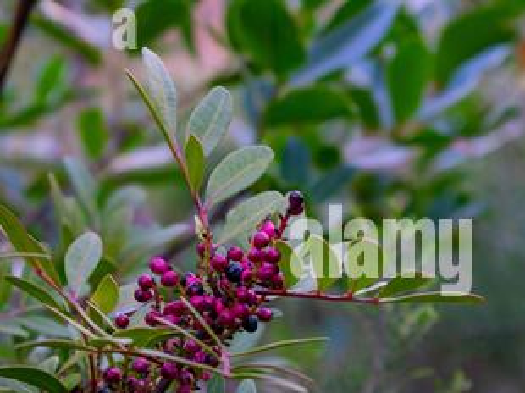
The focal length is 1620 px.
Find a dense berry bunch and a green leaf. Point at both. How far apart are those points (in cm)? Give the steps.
Dense berry bunch: at (190, 341), depth ~ 47.0 cm
Green leaf: at (436, 298), depth ~ 47.2 cm
Difference in the image plane ~ 7.2 cm
Depth difference = 47.2 - 47.0 = 0.2 cm
Total distance = sqrt(difference in the image plane**2 + depth difference**2) = sqrt(7.2**2 + 0.2**2) = 7.2 cm
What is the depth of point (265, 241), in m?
0.466
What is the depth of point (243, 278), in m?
0.466
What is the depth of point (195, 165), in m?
0.475
